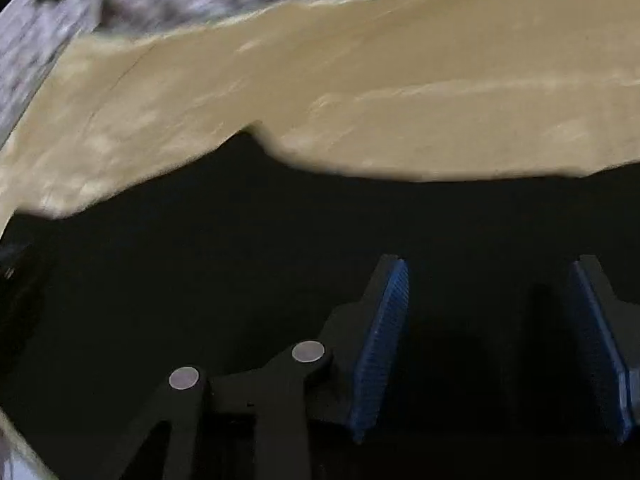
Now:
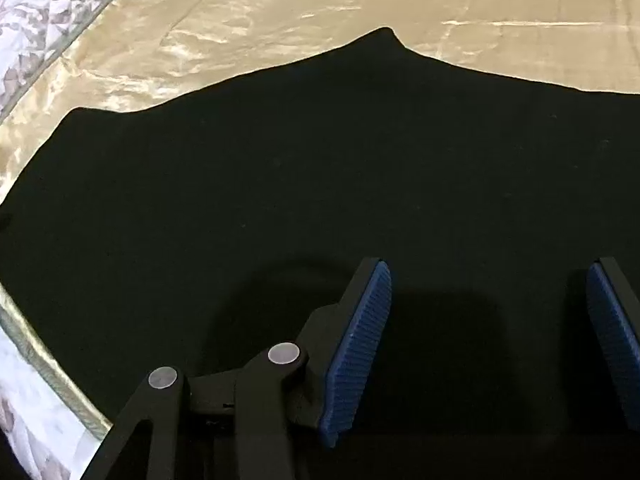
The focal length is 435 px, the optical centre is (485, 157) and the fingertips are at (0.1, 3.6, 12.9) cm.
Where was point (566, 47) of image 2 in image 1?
[428, 117]
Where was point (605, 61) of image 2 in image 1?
[466, 129]
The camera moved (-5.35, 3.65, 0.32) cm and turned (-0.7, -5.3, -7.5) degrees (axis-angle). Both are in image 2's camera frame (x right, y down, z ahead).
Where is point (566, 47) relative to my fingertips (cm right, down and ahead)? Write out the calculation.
Same point in image 1: (428, 117)
Lens distortion: small
Corrected for the turn = (428, 117) rotated by (0.7, 5.3, 7.5) degrees = (474, 108)
Disparity in x = 474 - 566 = -92 px
Pixels from centre = 474 - 485 = -11 px
Depth = (focal length * move right - pixels from centre * move ahead) / disparity = (435 * (-5.35) - (-11) * 0.32) / (-92) = (-2327.25 - (-3.52)) / (-92) = -2323.73 / (-92) = 25.3 cm
Right of the camera ≈ 4.9 cm
Down from the camera ≈ -6.6 cm
Offset = (right, down, depth) - fingertips = (4.9, -6.6, 25.3) - (0.1, 3.6, 12.9) = (4.8, -10.2, 12.4) cm
If I closed now, would that point be between the fingertips? no
